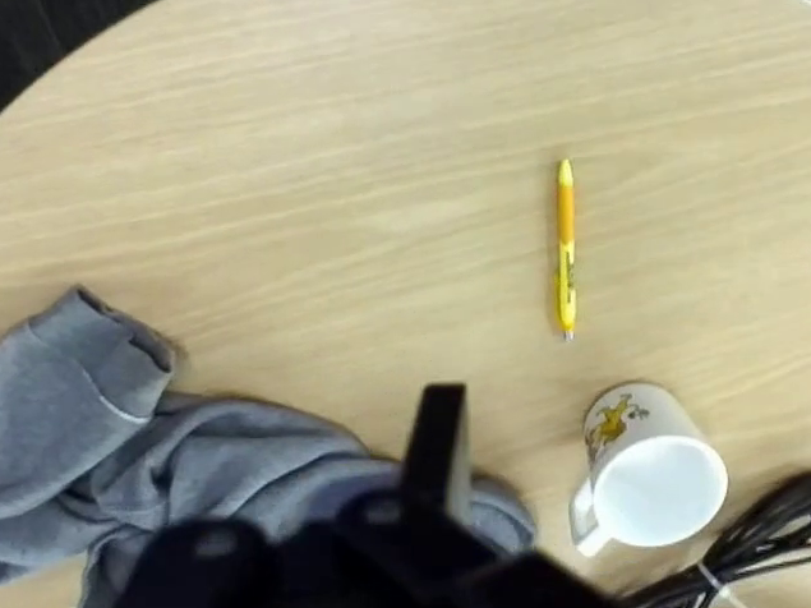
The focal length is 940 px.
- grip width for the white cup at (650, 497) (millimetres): 90
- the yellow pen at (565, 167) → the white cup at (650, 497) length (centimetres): 24.0
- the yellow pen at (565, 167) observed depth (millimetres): 612
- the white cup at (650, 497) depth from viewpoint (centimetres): 66.5
